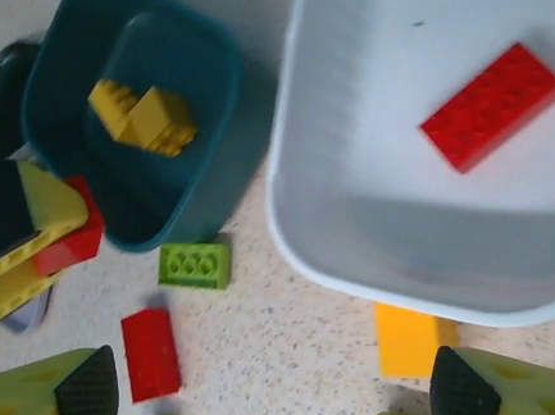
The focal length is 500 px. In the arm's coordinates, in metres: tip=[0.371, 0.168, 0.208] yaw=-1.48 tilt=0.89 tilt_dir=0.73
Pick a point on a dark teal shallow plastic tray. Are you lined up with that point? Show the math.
Dark teal shallow plastic tray: at (59, 92)
Going straight down, the gripper lands at: (471, 332)
Error right in the image ≈ -0.354 m
Error up in the image ≈ 0.201 m
Image right, in the arm's axes = (cos(yaw), sin(yaw)) = (cos(-1.48), sin(-1.48)) = (0.091, -0.996)
Image up, in the arm's axes = (-sin(yaw), cos(yaw)) = (0.996, 0.091)
Move = error right × image right + error up × image up = -0.354 × (0.091, -0.996) + 0.201 × (0.996, 0.091) = (0.168, 0.371) m
Goal = tip + move = (0.371, 0.168) + (0.168, 0.371) = (0.539, 0.539) m
Length of the move = √(0.168² + 0.371²) = 0.407 m
Lined up (within 0.02 m)? 0.407 ≥ 0.02, so no
